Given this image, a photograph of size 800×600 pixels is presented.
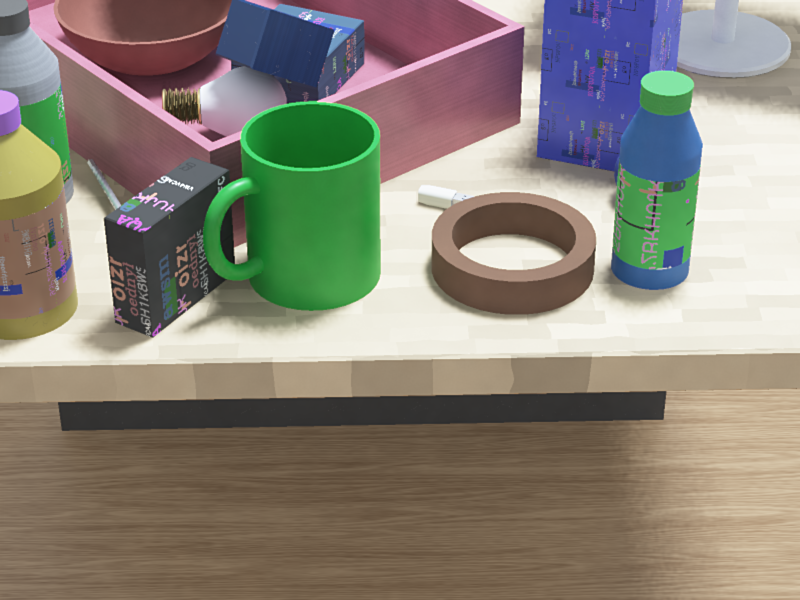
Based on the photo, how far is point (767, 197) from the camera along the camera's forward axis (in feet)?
3.876

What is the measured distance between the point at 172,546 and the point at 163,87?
84.2cm

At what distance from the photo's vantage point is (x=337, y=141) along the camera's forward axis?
109.7cm

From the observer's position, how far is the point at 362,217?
3.461 feet

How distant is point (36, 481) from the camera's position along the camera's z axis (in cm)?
211.0

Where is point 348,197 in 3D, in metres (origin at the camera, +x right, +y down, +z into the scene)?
(-0.030, -0.059, 1.039)

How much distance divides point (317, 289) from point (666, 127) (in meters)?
0.225

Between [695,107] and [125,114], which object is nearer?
[125,114]

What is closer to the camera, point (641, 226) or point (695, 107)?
point (641, 226)

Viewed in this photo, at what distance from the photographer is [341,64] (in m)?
1.289

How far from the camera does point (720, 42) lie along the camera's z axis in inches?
52.97

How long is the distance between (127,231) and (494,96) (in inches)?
12.69

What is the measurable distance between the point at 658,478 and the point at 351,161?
1169mm

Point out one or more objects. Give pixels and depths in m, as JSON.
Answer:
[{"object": "bowl", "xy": [143, 28], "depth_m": 1.365}]

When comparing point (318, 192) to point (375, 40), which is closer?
point (318, 192)

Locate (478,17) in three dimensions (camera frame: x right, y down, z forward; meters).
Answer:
(0.054, -0.195, 1.243)

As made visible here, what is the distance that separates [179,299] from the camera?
1064 millimetres

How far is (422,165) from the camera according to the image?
1.215 meters
